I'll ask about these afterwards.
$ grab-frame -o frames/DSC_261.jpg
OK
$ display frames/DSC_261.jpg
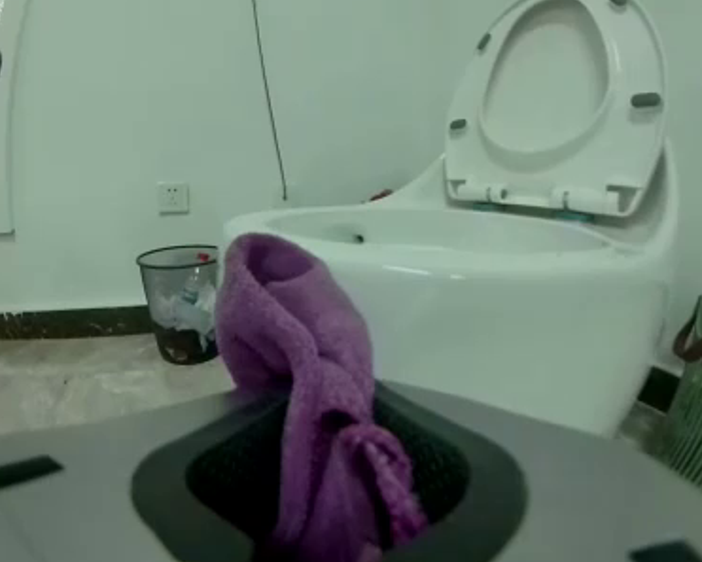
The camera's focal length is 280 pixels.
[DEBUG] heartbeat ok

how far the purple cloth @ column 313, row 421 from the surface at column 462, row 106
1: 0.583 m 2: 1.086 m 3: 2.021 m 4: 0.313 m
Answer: 1
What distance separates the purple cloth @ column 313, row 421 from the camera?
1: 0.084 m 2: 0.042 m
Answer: 1
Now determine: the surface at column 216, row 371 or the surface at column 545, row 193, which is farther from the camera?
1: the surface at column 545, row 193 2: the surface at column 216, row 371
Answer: 2
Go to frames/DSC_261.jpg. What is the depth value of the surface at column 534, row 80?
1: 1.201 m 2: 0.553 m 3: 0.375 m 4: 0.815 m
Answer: 3
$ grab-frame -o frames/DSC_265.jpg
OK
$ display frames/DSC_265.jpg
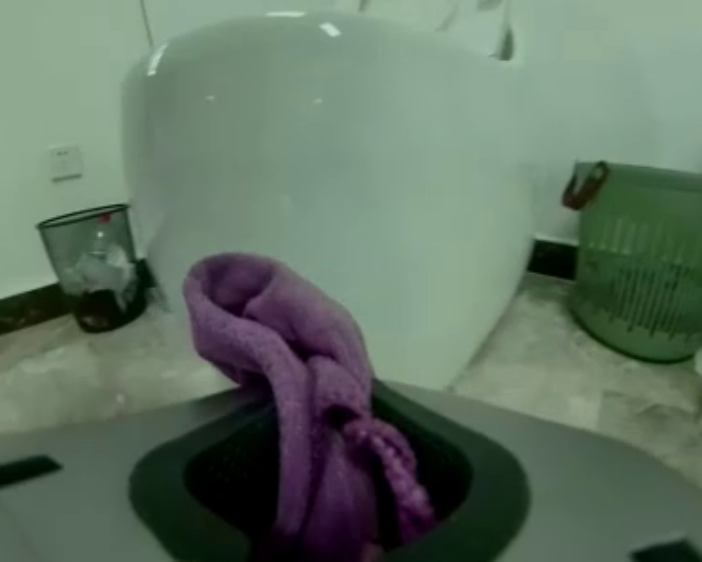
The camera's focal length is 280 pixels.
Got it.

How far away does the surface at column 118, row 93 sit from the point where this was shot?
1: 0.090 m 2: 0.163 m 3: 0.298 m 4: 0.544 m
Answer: 4
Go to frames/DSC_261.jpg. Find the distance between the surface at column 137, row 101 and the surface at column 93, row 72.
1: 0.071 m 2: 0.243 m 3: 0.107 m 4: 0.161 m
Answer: 4
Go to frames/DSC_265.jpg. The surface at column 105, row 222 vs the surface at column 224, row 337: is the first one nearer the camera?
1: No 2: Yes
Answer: 1
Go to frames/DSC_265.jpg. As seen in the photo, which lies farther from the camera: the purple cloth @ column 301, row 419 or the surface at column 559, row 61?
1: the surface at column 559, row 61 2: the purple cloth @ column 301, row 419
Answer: 1
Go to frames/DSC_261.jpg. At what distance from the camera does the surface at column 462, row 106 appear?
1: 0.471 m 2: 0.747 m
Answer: 1
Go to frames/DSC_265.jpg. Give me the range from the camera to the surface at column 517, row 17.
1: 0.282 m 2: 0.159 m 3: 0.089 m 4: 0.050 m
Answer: 1
